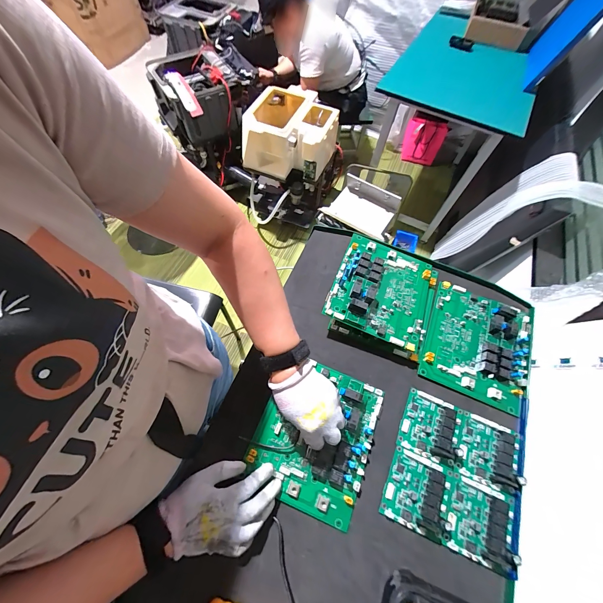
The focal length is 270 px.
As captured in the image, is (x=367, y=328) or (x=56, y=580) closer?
(x=56, y=580)

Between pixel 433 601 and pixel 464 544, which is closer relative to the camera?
pixel 433 601

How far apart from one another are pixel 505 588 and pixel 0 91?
2.272 ft

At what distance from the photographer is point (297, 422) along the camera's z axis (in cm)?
35.7

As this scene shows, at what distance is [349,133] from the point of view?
202.2 centimetres

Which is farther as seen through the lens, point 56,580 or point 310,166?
point 310,166

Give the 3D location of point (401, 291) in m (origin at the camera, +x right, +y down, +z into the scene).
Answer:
(0.188, -0.019, 0.514)

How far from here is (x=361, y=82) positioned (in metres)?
1.497

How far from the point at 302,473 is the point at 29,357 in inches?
14.43

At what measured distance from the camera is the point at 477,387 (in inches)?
18.45

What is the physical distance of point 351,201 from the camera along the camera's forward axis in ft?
4.225

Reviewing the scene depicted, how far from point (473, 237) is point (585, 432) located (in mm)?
881

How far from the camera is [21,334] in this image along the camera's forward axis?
150 millimetres

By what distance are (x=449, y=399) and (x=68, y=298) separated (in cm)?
51.2

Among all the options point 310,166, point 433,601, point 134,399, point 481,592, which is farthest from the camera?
point 310,166

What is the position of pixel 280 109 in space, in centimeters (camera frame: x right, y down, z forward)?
(-10.3, -95.3, 135.9)

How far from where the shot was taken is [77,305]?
6.87 inches

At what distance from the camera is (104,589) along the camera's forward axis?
0.278 meters

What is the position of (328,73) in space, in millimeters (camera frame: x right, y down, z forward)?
(140, -1193, 1432)

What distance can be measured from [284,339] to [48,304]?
0.794 feet

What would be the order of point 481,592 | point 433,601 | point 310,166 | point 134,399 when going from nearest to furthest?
point 134,399 < point 433,601 < point 481,592 < point 310,166

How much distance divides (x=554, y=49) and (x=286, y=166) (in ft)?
4.550

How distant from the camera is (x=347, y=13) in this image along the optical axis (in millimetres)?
1519
